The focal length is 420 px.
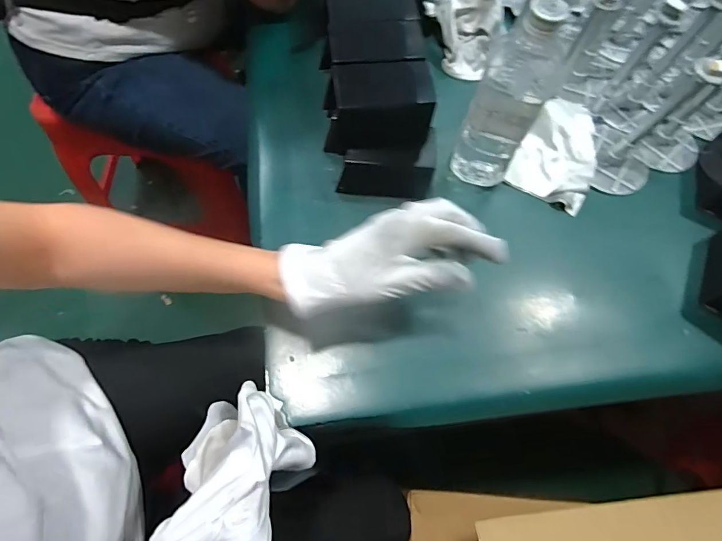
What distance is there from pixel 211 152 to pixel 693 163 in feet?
2.238

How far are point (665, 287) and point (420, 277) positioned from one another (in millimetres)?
315

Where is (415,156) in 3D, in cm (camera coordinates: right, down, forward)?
(5.7, -11.8, 44.0)

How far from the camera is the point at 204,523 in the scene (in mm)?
264

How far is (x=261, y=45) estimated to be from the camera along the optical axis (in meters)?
0.576

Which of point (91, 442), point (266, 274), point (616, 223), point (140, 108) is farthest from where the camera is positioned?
point (140, 108)

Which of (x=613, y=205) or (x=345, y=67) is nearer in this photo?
(x=345, y=67)

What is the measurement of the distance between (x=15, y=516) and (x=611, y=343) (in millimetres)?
536

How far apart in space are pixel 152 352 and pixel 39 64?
499 mm

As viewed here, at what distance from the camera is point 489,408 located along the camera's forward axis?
414 mm

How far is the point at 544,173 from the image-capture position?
51.2 centimetres

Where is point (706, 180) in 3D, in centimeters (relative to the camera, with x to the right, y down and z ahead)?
(42.3, -11.0, 52.1)

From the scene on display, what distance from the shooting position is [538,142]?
0.516m

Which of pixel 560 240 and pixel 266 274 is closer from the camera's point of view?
pixel 266 274

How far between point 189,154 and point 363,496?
1.940ft

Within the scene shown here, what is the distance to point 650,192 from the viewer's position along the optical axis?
0.516 metres

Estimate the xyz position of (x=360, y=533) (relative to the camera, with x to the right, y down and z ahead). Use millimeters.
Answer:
(-1, 340, 549)

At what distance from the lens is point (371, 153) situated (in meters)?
0.441

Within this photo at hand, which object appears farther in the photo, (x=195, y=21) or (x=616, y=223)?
(x=195, y=21)

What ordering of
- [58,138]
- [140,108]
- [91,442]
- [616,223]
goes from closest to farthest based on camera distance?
[91,442]
[616,223]
[140,108]
[58,138]

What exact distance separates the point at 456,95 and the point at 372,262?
0.340 m

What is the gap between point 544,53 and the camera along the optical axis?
54.2 cm

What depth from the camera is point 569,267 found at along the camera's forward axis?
48.8 cm
